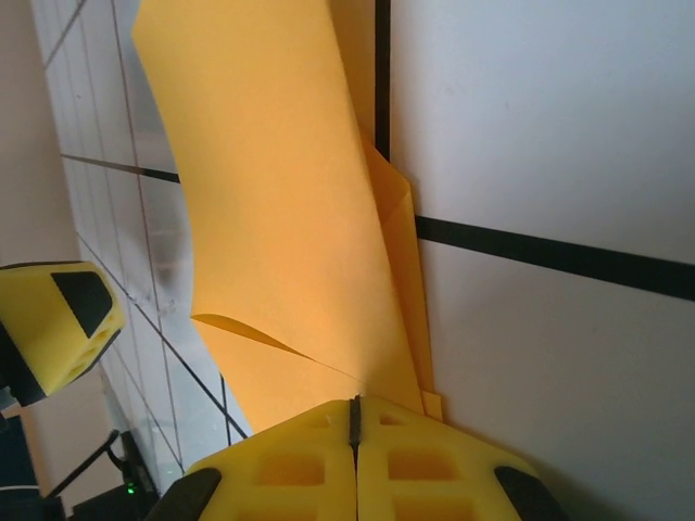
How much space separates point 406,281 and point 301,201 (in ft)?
0.102

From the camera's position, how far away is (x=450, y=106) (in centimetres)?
6.6

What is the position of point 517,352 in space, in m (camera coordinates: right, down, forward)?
(0.026, 0.013, 0.065)

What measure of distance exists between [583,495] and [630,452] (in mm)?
11

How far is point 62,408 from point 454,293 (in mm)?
778

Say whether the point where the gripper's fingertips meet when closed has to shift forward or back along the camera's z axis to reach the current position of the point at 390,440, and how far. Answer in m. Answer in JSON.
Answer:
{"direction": "back", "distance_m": 0.022}

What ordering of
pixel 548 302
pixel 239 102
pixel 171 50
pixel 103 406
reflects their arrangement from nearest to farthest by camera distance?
pixel 548 302 < pixel 239 102 < pixel 171 50 < pixel 103 406

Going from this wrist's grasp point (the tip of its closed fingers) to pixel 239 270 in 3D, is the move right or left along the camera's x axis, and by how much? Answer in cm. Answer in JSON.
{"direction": "left", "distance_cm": 3.5}

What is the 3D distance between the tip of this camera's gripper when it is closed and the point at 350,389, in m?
0.008

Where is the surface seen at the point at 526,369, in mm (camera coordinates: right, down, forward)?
(27, 16, 64)

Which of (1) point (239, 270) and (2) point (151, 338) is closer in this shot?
(1) point (239, 270)

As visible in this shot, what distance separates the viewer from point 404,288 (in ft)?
0.263

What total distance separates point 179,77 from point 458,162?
0.334 ft

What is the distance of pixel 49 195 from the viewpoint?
575mm

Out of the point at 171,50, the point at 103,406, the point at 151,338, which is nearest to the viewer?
the point at 171,50

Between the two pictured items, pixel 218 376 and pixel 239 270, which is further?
pixel 218 376

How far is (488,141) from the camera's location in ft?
0.205

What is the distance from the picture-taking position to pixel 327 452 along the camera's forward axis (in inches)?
2.71

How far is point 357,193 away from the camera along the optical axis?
0.080m

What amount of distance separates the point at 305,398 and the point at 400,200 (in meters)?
0.066

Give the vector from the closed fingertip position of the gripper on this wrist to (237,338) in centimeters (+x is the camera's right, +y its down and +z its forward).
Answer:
(-3.9, -1.0, 5.2)

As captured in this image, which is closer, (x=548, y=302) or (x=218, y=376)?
(x=548, y=302)

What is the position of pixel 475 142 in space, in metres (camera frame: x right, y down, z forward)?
(0.019, -0.018, 0.064)

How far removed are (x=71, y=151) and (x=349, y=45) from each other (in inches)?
19.40

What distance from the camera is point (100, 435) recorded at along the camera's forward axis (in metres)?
0.707

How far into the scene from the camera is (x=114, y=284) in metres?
0.381

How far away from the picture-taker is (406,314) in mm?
81
